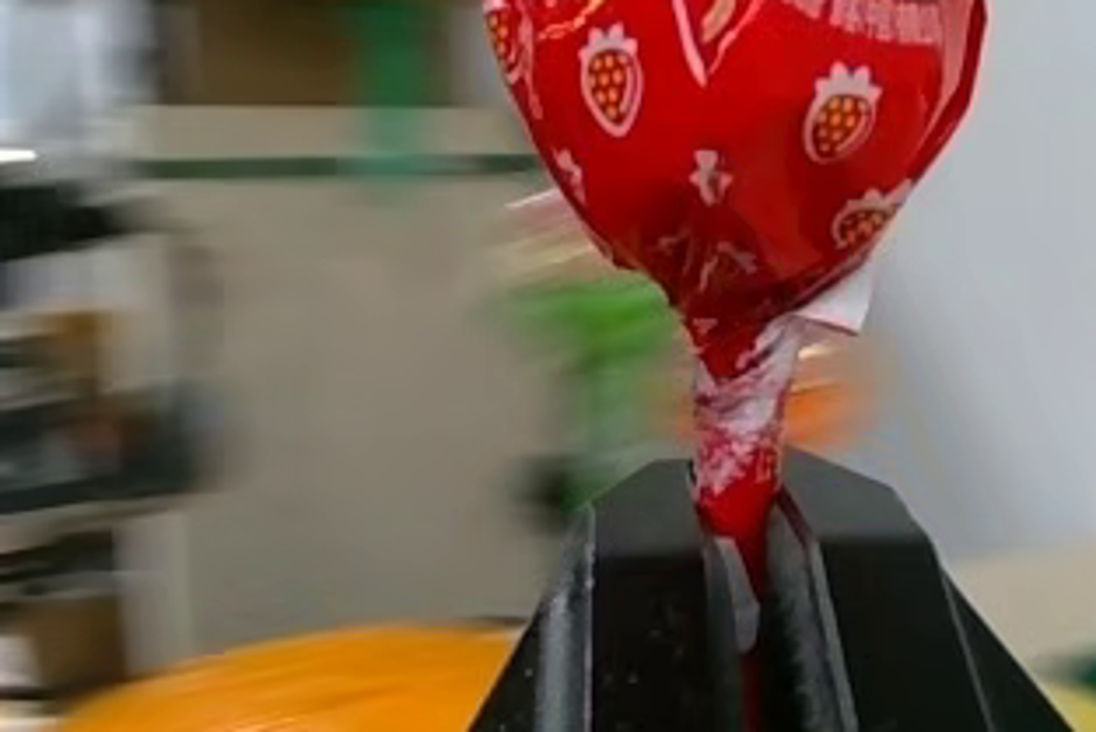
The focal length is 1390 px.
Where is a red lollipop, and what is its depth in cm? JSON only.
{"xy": [737, 29], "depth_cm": 7.9}
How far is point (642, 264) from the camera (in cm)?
8.9
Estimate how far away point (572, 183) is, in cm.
8.8
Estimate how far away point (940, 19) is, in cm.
8.4
